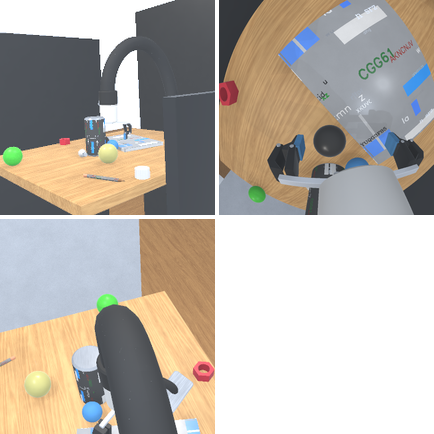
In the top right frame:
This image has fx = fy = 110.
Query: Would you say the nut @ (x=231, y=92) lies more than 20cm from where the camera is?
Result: nope
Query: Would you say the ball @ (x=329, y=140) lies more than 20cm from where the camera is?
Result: nope
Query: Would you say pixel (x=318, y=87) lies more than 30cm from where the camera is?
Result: nope
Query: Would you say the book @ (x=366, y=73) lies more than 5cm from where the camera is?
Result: yep
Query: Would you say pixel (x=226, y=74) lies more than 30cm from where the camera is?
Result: nope
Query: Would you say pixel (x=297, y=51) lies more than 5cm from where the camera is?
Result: yep
